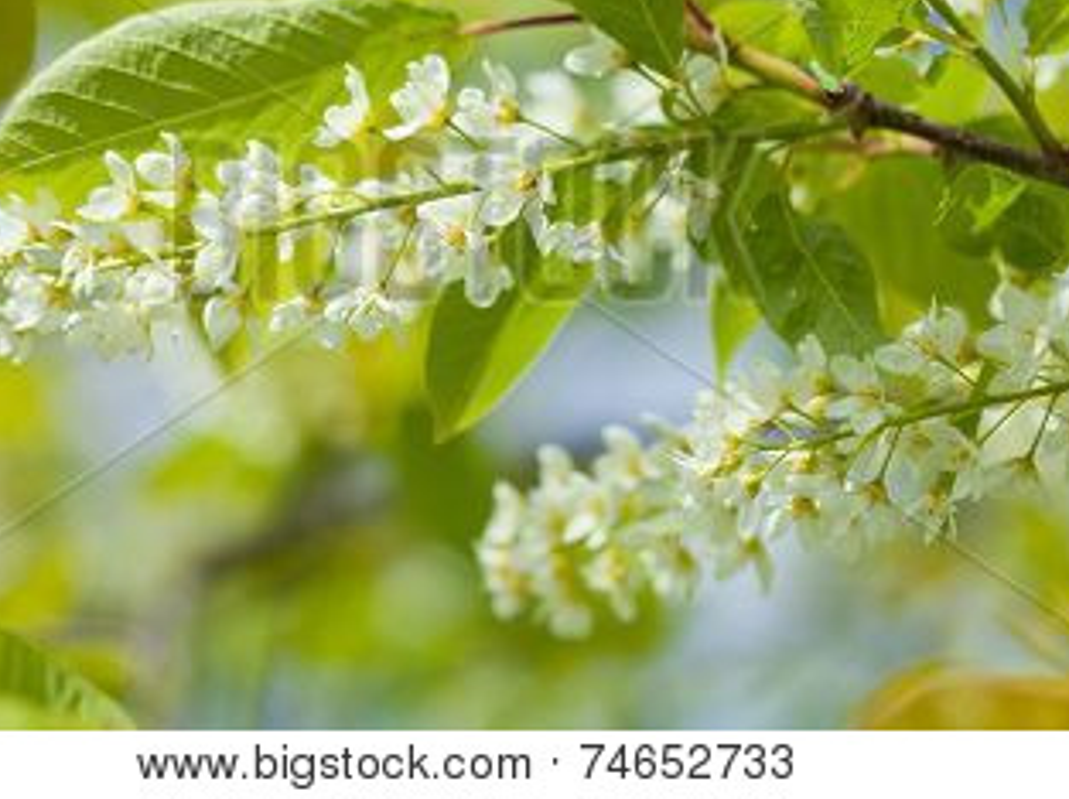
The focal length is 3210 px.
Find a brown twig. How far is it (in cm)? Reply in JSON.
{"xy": [517, 25], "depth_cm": 47.0}
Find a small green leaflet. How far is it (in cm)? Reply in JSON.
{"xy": [206, 83], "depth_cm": 44.5}
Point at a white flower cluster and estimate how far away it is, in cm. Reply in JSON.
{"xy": [298, 220], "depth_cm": 41.5}
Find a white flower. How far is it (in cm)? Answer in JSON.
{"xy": [1033, 329], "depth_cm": 41.8}
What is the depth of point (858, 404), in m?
0.420
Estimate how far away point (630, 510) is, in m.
0.485
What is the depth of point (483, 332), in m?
0.468
